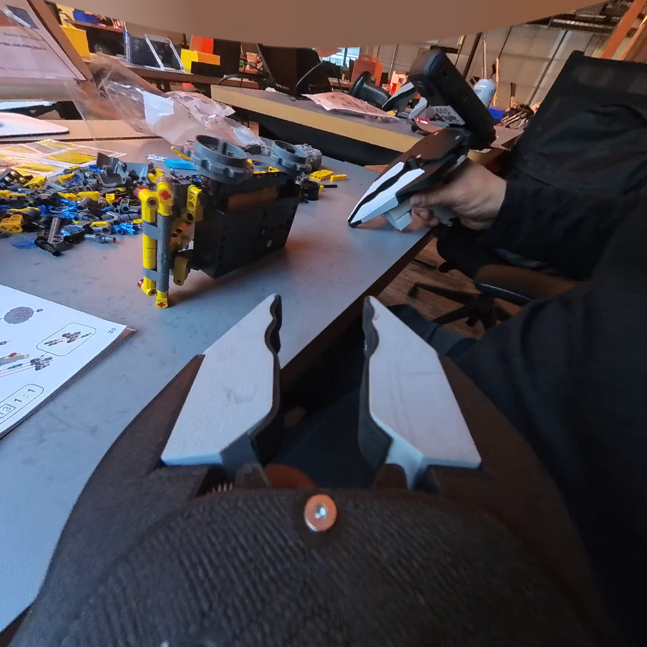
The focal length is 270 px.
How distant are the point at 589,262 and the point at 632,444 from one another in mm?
319

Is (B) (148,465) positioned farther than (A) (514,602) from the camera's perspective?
Yes

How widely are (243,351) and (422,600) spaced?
75 millimetres

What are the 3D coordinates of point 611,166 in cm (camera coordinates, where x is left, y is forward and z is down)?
(-75.5, 71.2, -41.1)

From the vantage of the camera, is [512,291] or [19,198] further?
[512,291]

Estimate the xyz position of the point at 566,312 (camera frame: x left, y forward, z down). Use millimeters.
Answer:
(-168, 187, -8)

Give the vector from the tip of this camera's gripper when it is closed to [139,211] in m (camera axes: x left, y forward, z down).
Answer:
(0.197, 0.138, -0.105)

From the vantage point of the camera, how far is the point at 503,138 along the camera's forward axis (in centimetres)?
82.0

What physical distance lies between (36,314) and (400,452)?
9.19 inches

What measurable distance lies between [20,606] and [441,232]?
468mm

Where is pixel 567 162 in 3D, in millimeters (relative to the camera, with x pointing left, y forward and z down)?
(-707, 786, -466)

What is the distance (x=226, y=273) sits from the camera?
8.91 inches

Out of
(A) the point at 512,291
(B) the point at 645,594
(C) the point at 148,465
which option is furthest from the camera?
(A) the point at 512,291

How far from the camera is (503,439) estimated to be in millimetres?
67

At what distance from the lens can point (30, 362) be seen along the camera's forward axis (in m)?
0.148

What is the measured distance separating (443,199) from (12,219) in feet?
1.438

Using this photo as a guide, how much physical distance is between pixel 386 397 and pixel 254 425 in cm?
3.7

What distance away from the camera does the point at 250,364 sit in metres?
0.088

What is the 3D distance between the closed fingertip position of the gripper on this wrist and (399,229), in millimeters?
259

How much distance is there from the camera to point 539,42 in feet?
15.768

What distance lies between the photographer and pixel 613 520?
114mm

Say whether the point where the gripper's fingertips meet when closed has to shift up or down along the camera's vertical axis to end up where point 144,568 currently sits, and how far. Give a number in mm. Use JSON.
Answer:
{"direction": "down", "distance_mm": 54}

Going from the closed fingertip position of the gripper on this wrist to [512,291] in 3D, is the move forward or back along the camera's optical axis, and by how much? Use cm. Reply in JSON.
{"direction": "forward", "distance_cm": 21.7}

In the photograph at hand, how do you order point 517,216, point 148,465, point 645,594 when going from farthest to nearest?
point 517,216 → point 645,594 → point 148,465

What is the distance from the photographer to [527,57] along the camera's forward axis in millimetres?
4909

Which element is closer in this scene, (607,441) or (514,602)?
(514,602)

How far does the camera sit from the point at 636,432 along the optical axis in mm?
120
